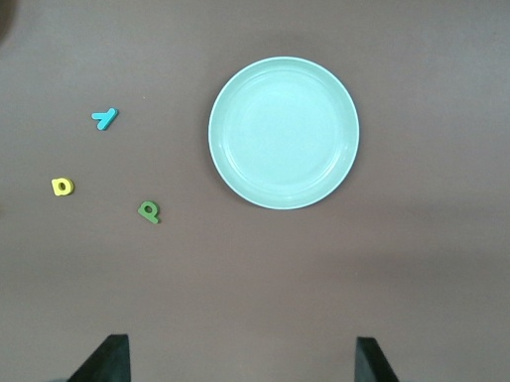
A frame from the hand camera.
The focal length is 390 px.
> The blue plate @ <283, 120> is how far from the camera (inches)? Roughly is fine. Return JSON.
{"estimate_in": 21}
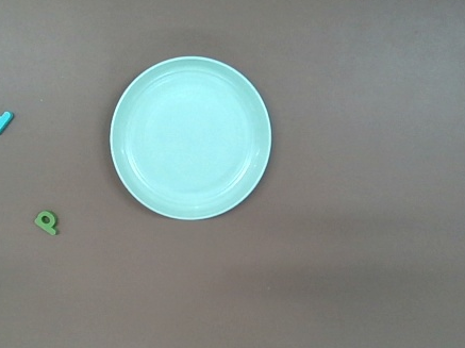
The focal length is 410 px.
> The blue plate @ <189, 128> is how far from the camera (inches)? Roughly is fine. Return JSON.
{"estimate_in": 21}
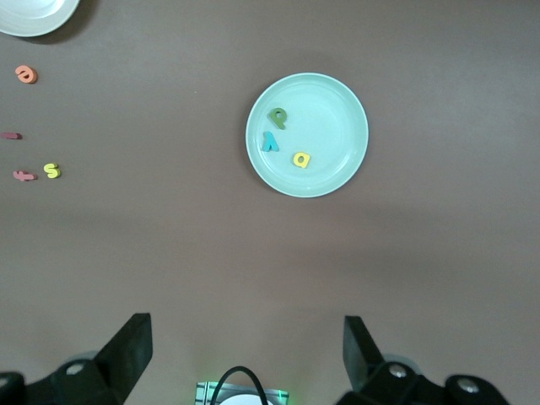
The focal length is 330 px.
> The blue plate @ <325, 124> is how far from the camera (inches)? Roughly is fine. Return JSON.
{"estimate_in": 21}
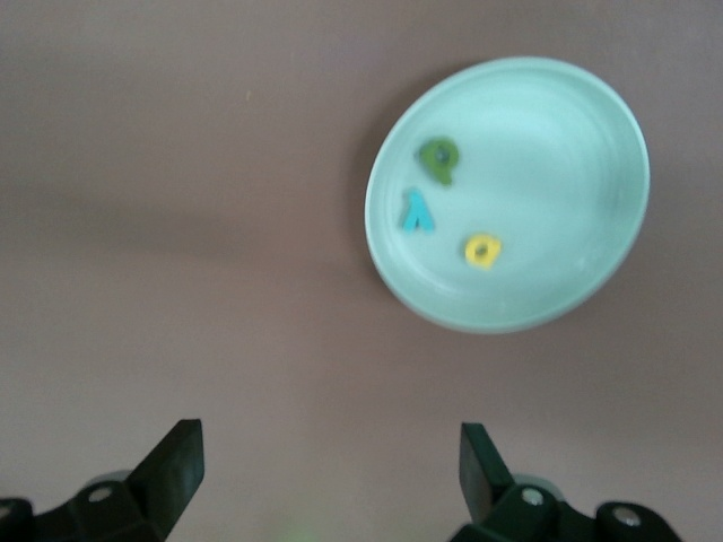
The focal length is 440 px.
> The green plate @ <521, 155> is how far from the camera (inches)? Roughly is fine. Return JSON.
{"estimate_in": 12}
